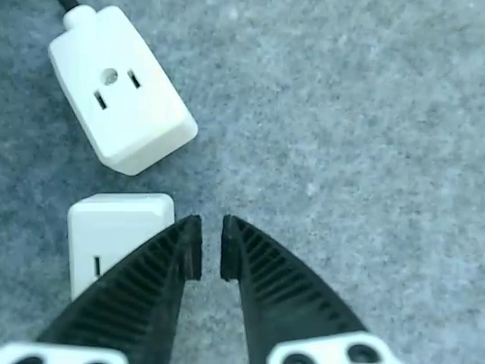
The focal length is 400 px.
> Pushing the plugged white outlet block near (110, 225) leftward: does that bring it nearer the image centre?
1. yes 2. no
2. no
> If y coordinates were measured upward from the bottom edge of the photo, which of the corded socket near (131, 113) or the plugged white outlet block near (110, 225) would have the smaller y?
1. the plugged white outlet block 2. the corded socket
1. the plugged white outlet block
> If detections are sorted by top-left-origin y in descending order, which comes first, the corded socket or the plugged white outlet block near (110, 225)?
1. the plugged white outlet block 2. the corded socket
1. the plugged white outlet block
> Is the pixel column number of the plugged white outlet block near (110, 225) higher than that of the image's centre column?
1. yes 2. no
2. no
